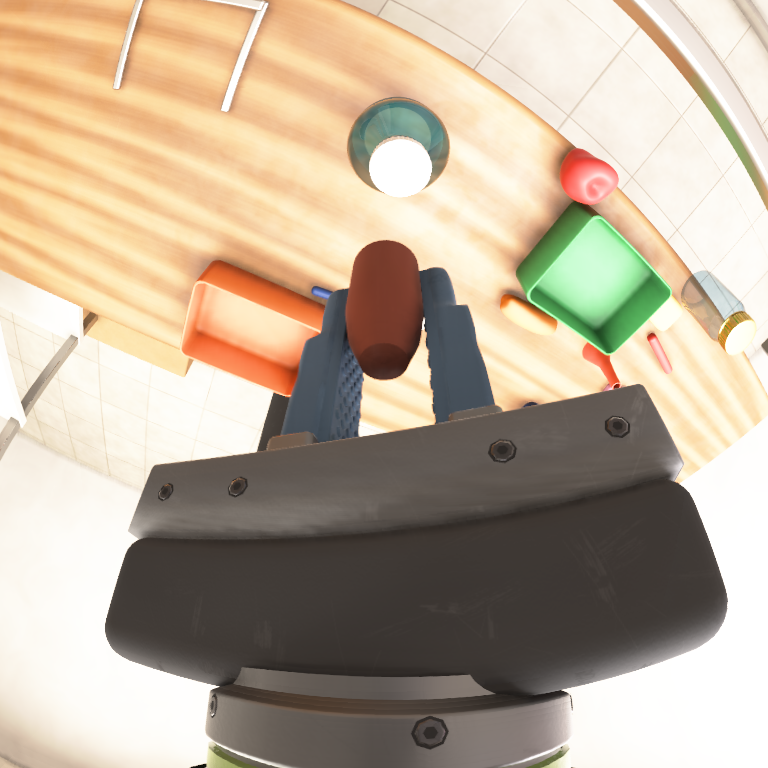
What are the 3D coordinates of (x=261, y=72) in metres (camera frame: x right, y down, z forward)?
(-0.114, -0.291, 0.273)

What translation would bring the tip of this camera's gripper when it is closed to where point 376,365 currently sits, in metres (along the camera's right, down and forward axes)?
(-0.005, 0.028, -0.044)

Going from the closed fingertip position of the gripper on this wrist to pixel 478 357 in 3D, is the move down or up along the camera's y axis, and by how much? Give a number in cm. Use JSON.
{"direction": "down", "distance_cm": 2.6}

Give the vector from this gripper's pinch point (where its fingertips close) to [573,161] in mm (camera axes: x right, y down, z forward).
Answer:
(174, -175, 145)

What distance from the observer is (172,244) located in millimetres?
398

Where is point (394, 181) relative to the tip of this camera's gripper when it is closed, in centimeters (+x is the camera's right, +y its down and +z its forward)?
(0.4, -9.8, 7.9)

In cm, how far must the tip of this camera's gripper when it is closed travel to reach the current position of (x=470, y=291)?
31.8

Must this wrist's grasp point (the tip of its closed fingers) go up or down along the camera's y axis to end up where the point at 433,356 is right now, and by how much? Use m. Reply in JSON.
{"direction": "down", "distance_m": 0.026}

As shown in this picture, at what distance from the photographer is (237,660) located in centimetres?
4.6

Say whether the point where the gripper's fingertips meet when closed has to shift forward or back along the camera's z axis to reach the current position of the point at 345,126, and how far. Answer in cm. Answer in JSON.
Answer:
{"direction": "forward", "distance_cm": 16.5}

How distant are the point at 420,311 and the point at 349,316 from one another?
0.02 metres

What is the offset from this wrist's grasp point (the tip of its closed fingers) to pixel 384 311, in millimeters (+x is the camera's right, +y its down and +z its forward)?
(-3, 13, -41)

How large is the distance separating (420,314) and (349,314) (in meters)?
0.02

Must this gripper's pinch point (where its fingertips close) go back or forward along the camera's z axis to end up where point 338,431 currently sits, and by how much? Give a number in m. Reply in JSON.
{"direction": "back", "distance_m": 0.051}

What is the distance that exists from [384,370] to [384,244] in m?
0.06

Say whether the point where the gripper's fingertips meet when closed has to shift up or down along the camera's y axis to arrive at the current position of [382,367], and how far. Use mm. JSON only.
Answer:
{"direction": "down", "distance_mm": 29}

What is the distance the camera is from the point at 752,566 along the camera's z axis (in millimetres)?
1075

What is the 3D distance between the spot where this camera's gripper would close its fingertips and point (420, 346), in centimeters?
35.6

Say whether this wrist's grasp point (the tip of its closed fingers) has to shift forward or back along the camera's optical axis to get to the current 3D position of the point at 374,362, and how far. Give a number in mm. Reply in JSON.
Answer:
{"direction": "back", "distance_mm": 44}

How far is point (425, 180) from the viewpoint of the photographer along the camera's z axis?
0.23 m
